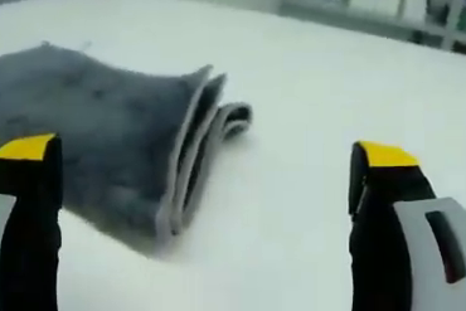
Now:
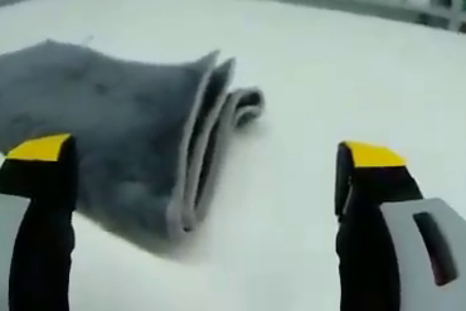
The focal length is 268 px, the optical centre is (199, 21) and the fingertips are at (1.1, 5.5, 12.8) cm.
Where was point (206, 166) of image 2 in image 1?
[195, 175]
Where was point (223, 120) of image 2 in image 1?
[212, 132]
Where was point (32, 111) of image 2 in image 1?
[29, 113]
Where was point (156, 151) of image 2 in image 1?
[148, 159]
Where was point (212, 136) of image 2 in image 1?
[201, 147]
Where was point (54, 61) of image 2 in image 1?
[51, 65]
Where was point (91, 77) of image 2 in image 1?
[87, 83]
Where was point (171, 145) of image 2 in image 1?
[162, 154]
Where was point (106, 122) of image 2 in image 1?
[100, 128]
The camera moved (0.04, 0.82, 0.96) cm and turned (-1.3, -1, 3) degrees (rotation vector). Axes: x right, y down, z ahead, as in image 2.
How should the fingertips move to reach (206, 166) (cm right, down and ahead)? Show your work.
Match in image 1: (195, 175)
Lens distortion: too large to triangulate
Depth by eye ≈ 16.6 cm
Right of the camera ≈ 0.5 cm
Down from the camera ≈ 10.0 cm
From the fingertips = (right, down, depth) - fingertips = (0.5, 10.0, 16.6) - (1.1, 5.5, 12.8) = (-0.6, 4.5, 3.8) cm
Between the fingers? no
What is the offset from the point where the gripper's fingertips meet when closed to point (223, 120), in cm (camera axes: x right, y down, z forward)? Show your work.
Match in image 1: (212, 132)
Lens distortion: small
Without the rotation = (212, 132) rotated by (1.3, 1, -3) degrees = (222, 124)
Shift in y = 124 - 120 = 4 px, too small to triangulate
Depth by eye ≈ 19.5 cm
Right of the camera ≈ 1.8 cm
Down from the camera ≈ 7.5 cm
From the fingertips = (right, down, depth) - fingertips = (1.8, 7.5, 19.5) - (1.1, 5.5, 12.8) = (0.7, 2.0, 6.7) cm
Between the fingers? no
